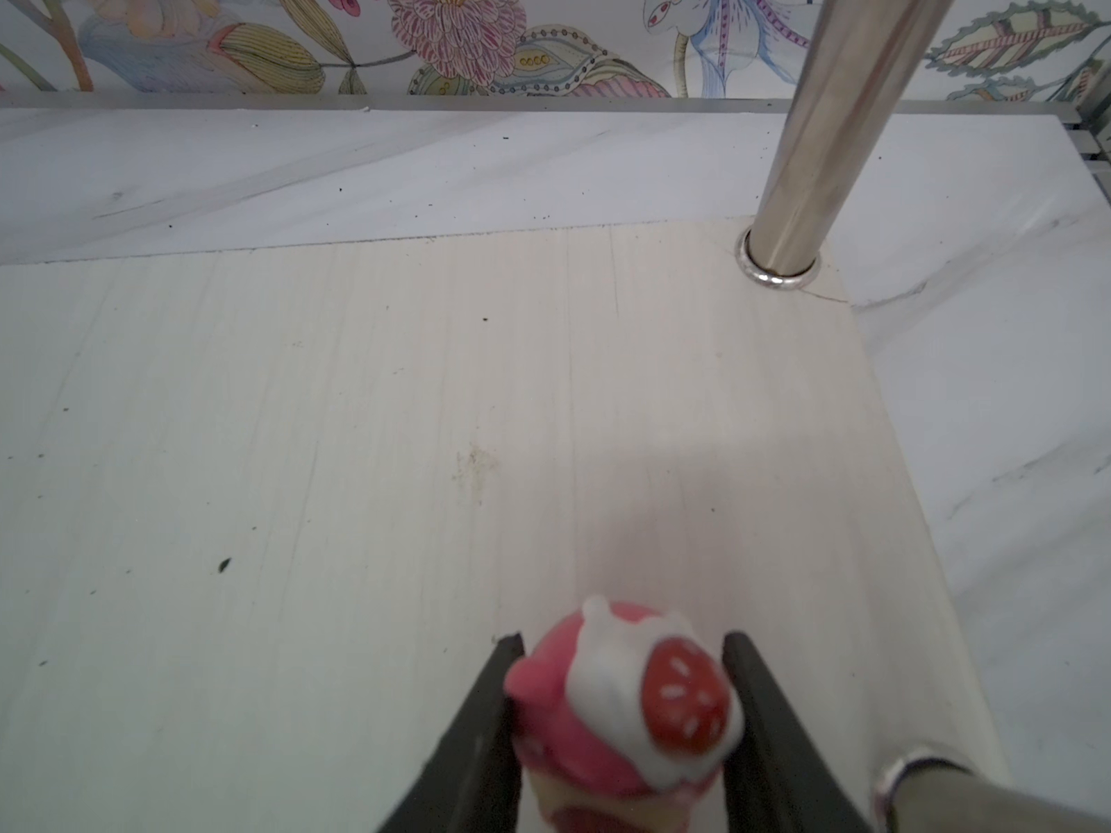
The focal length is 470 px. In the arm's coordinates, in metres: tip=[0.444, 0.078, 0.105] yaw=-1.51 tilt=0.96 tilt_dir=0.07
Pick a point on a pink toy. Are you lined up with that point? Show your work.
Pink toy: pixel (628, 709)
Where the gripper would land if it went straight down: (613, 659)
Offset right in the image: about 0.003 m
Offset up in the image: about -0.005 m
Image right, in the arm's axes = (cos(yaw), sin(yaw)) = (cos(-1.51), sin(-1.51)) = (0.061, -0.998)
Image up, in the arm's axes = (-sin(yaw), cos(yaw)) = (0.998, 0.061)
Move = offset right * image right + offset up * image up = 0.003 * (0.061, -0.998) + (-0.005) * (0.998, 0.061) = (-0.005, -0.003) m
Target = tip + move = (0.444, 0.078) + (-0.005, -0.003) = (0.439, 0.075) m
Distance to move = sqrt((-0.005)^2 + (-0.003)^2) = 0.006 m
Lined up (within 0.02 m)? 0.006 < 0.02, so yes
